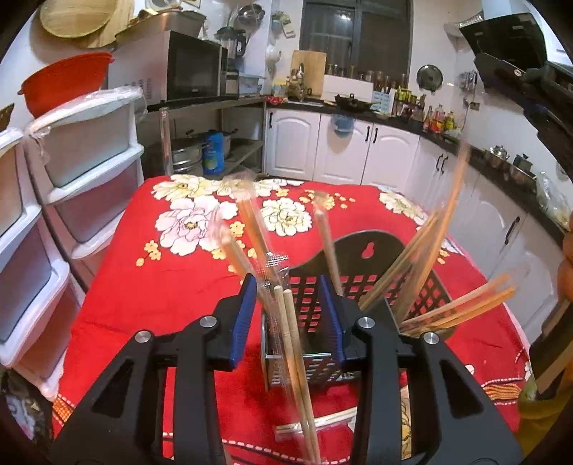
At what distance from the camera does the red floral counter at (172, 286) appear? 28.6 centimeters.
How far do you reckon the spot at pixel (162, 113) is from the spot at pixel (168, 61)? 18.2 centimeters.
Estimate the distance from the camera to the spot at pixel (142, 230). 36.7 centimeters.
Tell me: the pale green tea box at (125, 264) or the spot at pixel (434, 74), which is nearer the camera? This image doesn't seem to have a pale green tea box in it.
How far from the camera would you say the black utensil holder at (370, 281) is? 19.8 centimeters.
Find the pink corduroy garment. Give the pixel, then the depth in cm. This image doesn't seem to have a pink corduroy garment in it.
